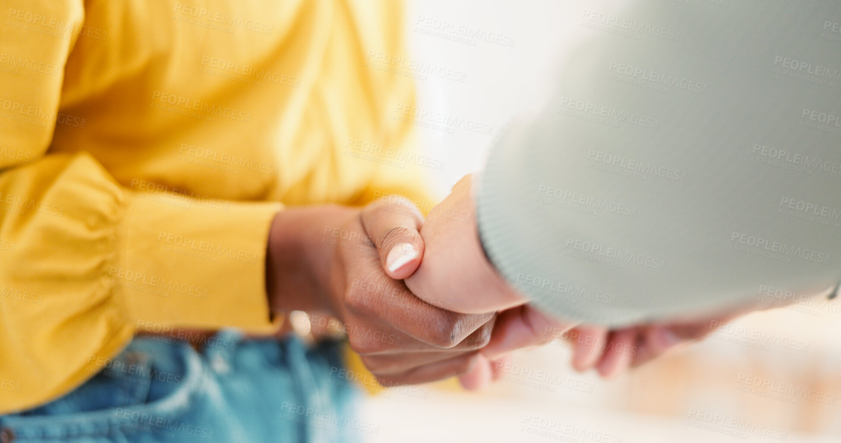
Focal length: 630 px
will need to grip the yellow sleeve cuff at (194, 262), how wide is it
Measure in millimeters.
Approx. 75 millimeters

Estimate the distance from the camera to the yellow sleeve cuff at (194, 262). Measure in millimeters.
Approx. 319 millimeters

